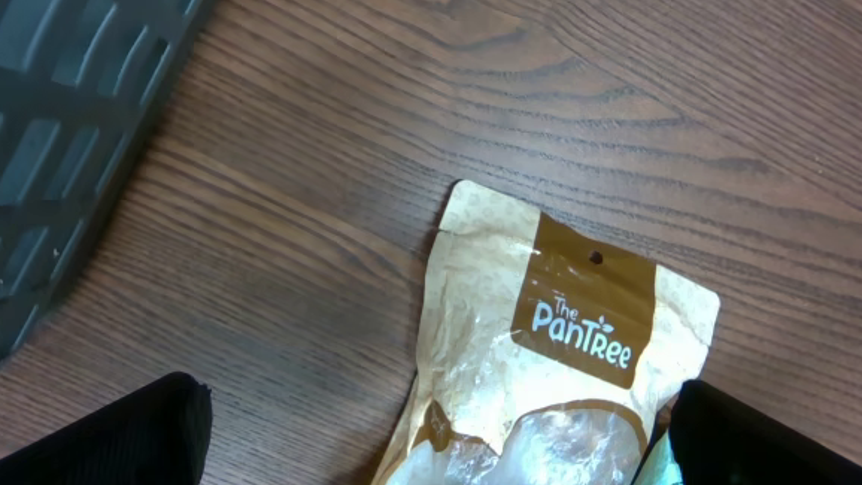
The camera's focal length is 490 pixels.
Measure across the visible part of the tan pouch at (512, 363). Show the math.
Physical size ≈ 12.5 cm
Edge pixels: (419, 339), (664, 403)
Size in pixels = √((664 - 419)² + (403 - 339)²) = 253 px
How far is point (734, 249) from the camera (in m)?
0.253
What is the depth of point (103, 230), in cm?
22.2
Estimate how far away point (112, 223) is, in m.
0.222
